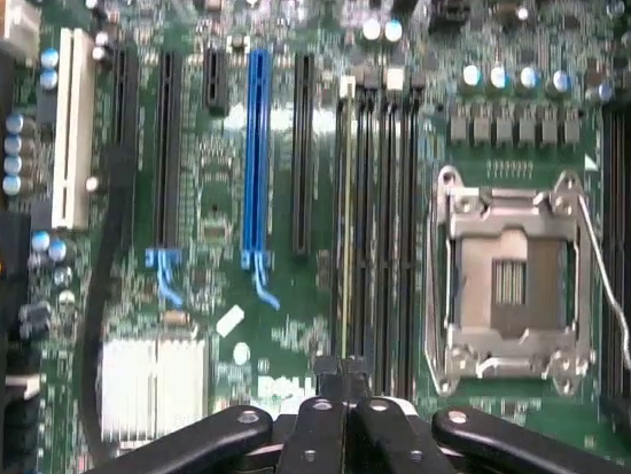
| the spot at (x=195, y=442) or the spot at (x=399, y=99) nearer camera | spot at (x=195, y=442) |
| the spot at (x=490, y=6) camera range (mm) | 211 |
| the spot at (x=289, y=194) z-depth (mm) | 207 |
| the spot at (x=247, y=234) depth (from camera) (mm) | 197 |
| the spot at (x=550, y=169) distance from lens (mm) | 208 |
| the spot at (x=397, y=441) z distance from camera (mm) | 92 |
